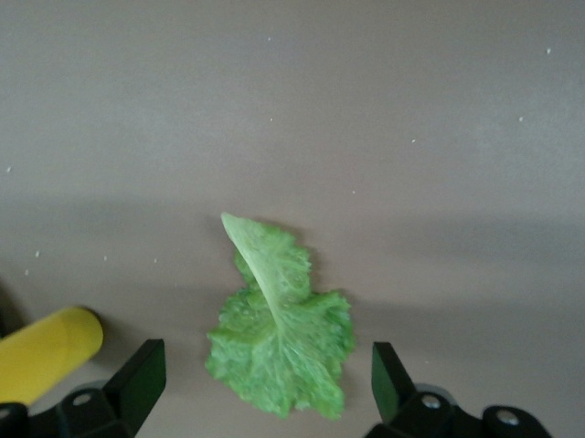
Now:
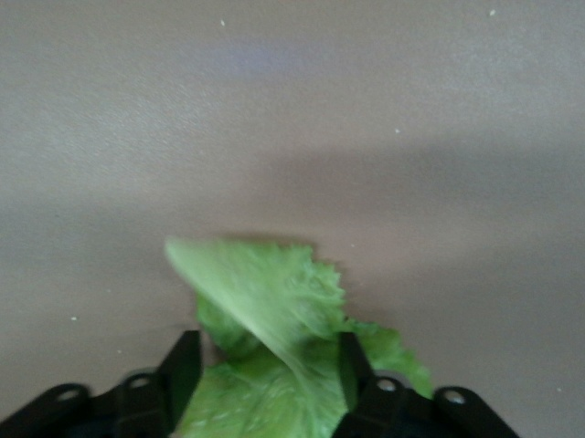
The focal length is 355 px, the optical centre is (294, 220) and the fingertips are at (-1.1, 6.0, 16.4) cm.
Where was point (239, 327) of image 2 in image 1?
[251, 273]
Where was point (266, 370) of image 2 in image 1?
[261, 302]
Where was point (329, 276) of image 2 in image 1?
[303, 255]
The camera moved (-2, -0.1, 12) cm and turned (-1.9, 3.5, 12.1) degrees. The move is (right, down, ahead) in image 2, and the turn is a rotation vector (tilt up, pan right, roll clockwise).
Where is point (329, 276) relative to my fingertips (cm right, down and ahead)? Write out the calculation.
In image 1: (303, 255)
Lens distortion: small
With the camera's turn undone = (303, 255) rotated by (1.9, -3.5, -12.1) degrees = (287, 243)
Disparity in x = 287 - 329 = -42 px
Pixels from centre = 287 - 294 = -7 px
Depth = (focal length × move right - pixels from centre × move ahead) / disparity = (355 × (-2) - (-7) × 12) / (-42) = (-710 - (-84)) / (-42) = -626 / (-42) = 14.9 cm
Right of the camera = (x - centre x) × depth / focal length = (329 - 294) × 14.9 / 355 = 1.5 cm
Down from the camera = (y - centre y) × depth / focal length = (276 - 220) × 14.9 / 355 = 2.4 cm
Offset = (right, down, depth) - fingertips = (1.5, 2.4, 14.9) - (-1.1, 6.0, 16.4) = (2.6, -3.6, -1.5) cm
Is that point where the fingertips would close? no
